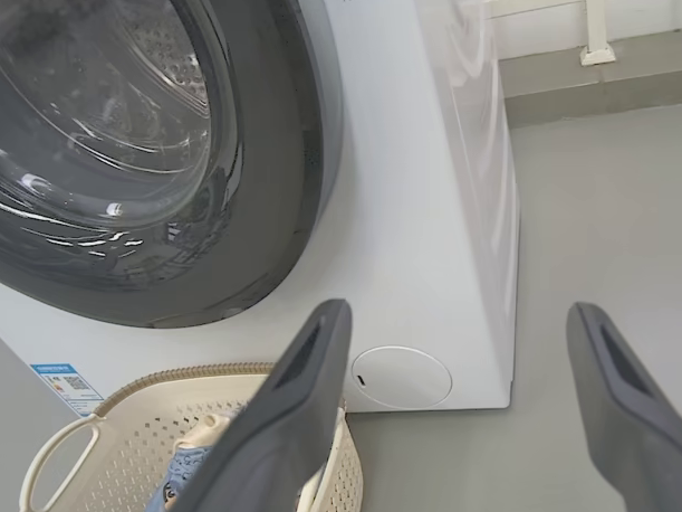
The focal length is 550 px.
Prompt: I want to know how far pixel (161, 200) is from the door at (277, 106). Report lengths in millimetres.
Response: 205

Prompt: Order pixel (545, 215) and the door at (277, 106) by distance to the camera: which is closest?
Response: door at (277, 106)

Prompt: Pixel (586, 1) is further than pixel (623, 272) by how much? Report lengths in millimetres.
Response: 307

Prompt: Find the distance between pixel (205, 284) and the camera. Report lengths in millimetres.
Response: 490

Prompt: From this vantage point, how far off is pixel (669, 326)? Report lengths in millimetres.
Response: 580

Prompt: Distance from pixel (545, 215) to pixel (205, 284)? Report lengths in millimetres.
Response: 545

